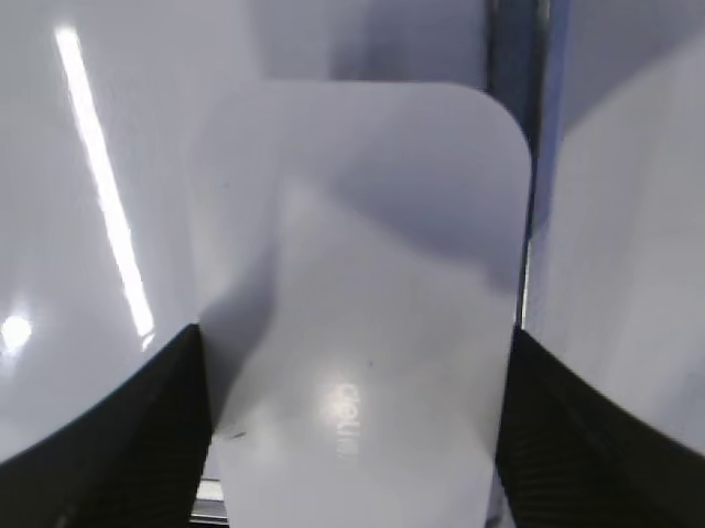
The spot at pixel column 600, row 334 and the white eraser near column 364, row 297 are 10.8 cm apart.
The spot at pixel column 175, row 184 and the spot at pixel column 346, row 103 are 9.6 cm apart.
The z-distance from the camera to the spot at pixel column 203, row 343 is 10.7 cm.
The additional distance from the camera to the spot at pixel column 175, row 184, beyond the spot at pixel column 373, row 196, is 7.4 cm.
